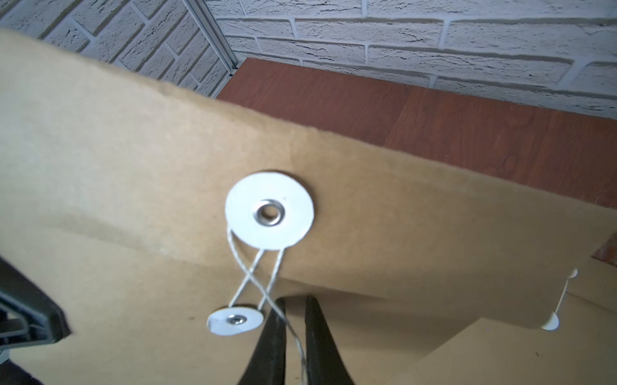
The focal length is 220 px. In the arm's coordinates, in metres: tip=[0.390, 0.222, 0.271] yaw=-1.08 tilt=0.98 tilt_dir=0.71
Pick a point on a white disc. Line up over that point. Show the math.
White disc: at (260, 187)
Where the gripper would land: (299, 312)
Offset right in the image ≈ 0.007 m, ignoring height (the point only appears left of the landing spot because of the viewpoint)
Offset up in the image ≈ 0.028 m
Image right, in the arm's axes = (cos(yaw), sin(yaw)) = (cos(-1.08), sin(-1.08)) = (0.471, -0.882)
Image up, in the arm's axes = (-sin(yaw), cos(yaw)) = (0.882, 0.471)
Move = offset right * image right + offset up * image up = 0.007 * (0.471, -0.882) + 0.028 * (0.882, 0.471) = (0.028, 0.007) m
Target = tip + move = (0.390, 0.222) + (0.028, 0.007) = (0.418, 0.229) m
Length of the move = sqrt(0.028^2 + 0.007^2) = 0.029 m
Already lined up (within 0.02 m)? 0.029 >= 0.02, so no
